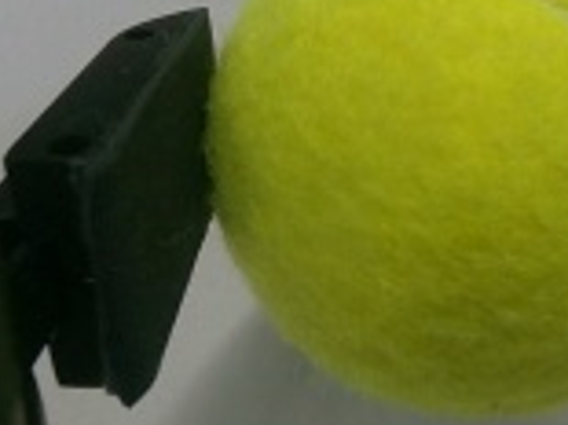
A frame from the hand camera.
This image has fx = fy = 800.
From this vantage point, how far off is the tennis ball at (485,133) (inches)?
Answer:
In this image, the depth of the tennis ball at (485,133) is roughly 3.1 inches.
From this vantage point, how far off is point (404,360) (inches)?
Answer:
In this image, the depth of point (404,360) is roughly 3.6 inches.
From this vantage point, how far off is point (324,9) (inches)?
Answer:
In this image, the depth of point (324,9) is roughly 3.4 inches.
From this vantage point, how far off is point (243,82) (inches)?
Answer:
In this image, the depth of point (243,82) is roughly 3.8 inches.
From this vantage point, how far off is point (64,192) (inches)?
Answer:
In this image, the depth of point (64,192) is roughly 3.1 inches.
From this vantage point, how far off is point (470,67) (inches)?
Answer:
In this image, the depth of point (470,67) is roughly 3.1 inches.
How far does point (540,269) lie from the point of view of this shot (inches)?
Answer:
The estimated depth of point (540,269) from the camera is 3.2 inches.
